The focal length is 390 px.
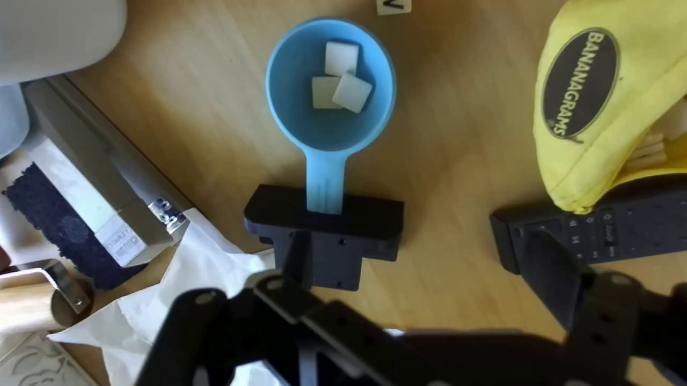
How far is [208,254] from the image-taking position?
296 millimetres

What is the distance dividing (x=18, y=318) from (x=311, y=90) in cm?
30.1

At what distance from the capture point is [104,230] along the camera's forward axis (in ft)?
0.827

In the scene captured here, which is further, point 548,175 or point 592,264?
point 592,264

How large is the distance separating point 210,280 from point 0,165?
0.565 feet

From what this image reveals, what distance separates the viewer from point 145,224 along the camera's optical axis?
0.257 metres

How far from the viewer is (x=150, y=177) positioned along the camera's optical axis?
28.3 centimetres

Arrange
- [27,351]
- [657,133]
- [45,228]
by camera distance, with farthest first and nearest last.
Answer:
[27,351] > [45,228] > [657,133]

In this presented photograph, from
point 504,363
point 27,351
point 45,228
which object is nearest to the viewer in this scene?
point 504,363

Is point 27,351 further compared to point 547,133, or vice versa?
point 27,351

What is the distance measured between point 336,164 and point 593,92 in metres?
0.133

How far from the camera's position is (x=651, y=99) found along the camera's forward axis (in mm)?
181

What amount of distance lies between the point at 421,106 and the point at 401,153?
3.2 centimetres

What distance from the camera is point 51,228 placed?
299 millimetres

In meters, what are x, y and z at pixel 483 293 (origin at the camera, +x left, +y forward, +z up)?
(-0.101, 0.288, -0.072)

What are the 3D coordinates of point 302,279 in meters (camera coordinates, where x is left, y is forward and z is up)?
(0.014, 0.126, -0.027)

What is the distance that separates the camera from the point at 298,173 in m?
0.272

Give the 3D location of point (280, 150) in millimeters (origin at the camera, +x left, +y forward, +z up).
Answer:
(45, 267, 30)

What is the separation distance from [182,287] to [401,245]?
0.571 ft

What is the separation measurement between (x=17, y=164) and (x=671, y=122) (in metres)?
0.413

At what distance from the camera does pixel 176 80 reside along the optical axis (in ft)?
0.848

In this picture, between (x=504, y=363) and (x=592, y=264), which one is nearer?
(x=504, y=363)

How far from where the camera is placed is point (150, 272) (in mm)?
321
